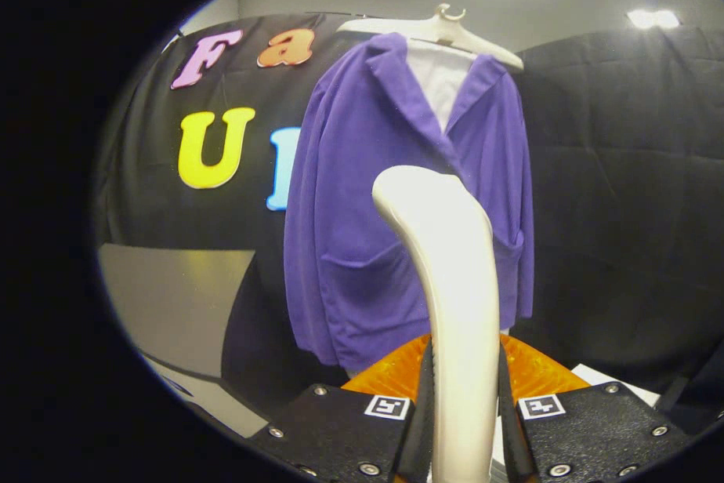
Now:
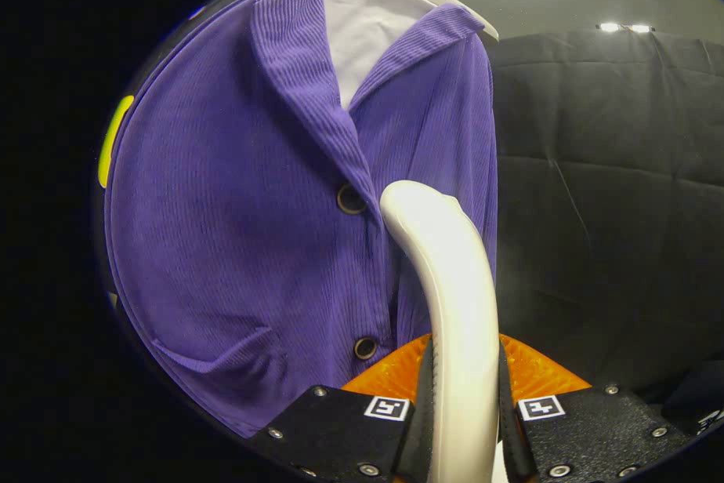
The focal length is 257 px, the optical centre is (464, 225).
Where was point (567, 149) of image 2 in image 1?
[600, 137]
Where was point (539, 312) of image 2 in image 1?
[586, 265]
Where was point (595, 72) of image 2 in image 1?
[615, 72]
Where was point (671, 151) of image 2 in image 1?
[676, 131]
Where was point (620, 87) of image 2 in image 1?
[634, 83]
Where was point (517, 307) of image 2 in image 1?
[569, 262]
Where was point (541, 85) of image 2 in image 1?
[577, 87]
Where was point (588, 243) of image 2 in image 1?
[618, 207]
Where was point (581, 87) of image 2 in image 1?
[606, 86]
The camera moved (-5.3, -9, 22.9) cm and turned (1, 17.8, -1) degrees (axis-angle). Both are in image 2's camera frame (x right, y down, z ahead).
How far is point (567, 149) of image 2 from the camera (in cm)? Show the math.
Match in image 1: (600, 137)
Lens distortion: too large to triangulate
Estimated depth ≈ 59.1 cm
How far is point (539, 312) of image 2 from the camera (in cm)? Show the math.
Match in image 1: (586, 265)
Lens distortion: too large to triangulate
Estimated depth ≈ 60.9 cm
